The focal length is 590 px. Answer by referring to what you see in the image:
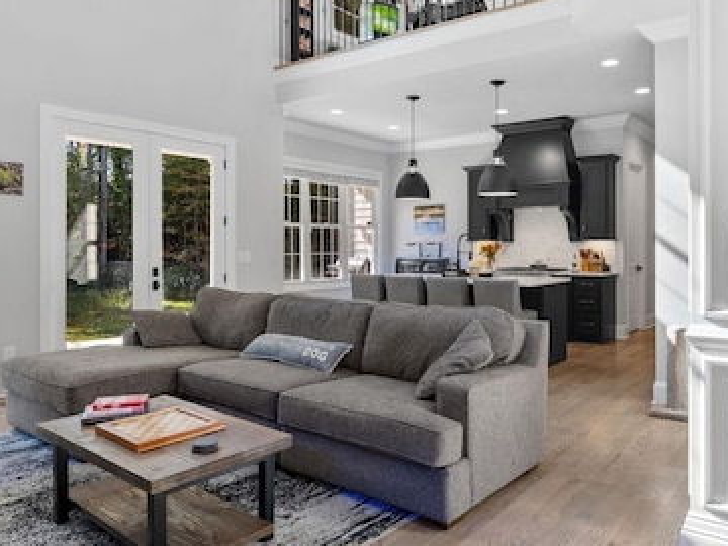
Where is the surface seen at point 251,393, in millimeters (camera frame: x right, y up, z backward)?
(-584, -641, -3305)

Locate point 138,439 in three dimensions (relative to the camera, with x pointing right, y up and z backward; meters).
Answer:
(-0.82, -0.62, -2.35)

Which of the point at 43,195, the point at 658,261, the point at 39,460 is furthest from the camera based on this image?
the point at 43,195

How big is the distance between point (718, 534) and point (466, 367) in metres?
1.21

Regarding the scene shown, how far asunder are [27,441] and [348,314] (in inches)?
80.8

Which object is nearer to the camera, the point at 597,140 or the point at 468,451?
the point at 468,451

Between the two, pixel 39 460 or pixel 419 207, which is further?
pixel 419 207

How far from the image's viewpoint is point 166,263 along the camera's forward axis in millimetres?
5989

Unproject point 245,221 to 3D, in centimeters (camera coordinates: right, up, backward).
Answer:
(-126, 58, -667)

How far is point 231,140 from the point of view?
253 inches

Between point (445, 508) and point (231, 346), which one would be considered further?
point (231, 346)

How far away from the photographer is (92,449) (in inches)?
93.4

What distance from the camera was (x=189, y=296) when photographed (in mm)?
6201

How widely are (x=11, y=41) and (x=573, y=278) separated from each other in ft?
20.1

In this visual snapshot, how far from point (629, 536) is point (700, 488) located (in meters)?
0.45

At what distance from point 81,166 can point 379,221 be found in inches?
197

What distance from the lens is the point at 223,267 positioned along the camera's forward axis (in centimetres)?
647

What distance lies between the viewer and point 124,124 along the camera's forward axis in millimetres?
5614

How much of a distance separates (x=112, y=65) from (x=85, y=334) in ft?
7.85

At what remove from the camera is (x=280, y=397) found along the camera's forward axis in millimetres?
3132

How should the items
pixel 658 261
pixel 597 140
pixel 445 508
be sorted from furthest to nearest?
pixel 597 140
pixel 658 261
pixel 445 508

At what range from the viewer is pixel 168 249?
6010 mm

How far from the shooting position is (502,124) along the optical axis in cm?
767
